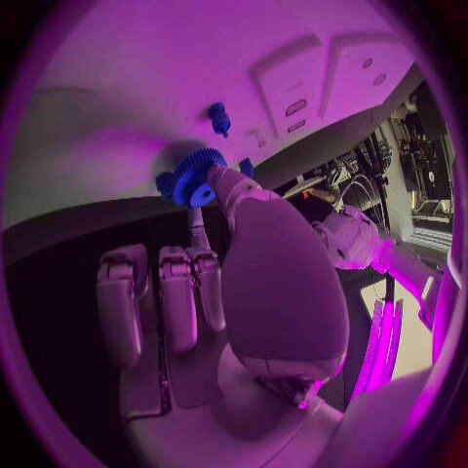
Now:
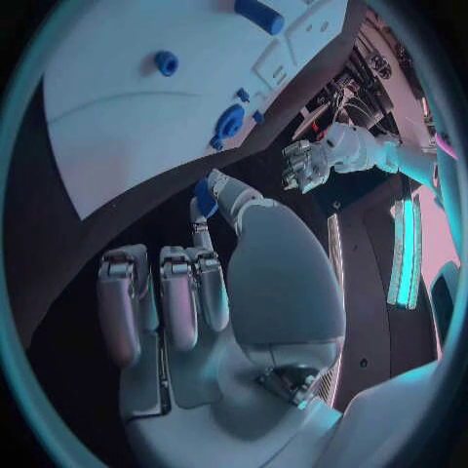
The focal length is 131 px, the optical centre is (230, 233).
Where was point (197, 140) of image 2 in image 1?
[126, 175]
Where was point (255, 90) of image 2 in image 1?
[250, 124]
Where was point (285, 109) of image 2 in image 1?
[283, 170]
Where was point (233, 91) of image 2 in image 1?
[200, 102]
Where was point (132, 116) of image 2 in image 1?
out of view
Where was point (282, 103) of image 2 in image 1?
[282, 162]
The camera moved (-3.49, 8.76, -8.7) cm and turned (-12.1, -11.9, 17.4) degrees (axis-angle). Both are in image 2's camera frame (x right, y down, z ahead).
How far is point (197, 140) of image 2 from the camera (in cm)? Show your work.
Match in image 1: (126, 175)
Lens distortion: too large to triangulate
Estimated depth ≈ 19.5 cm
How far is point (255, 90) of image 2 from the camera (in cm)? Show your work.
Match in image 1: (250, 124)
Lens distortion: too large to triangulate
Estimated depth ≈ 17.7 cm
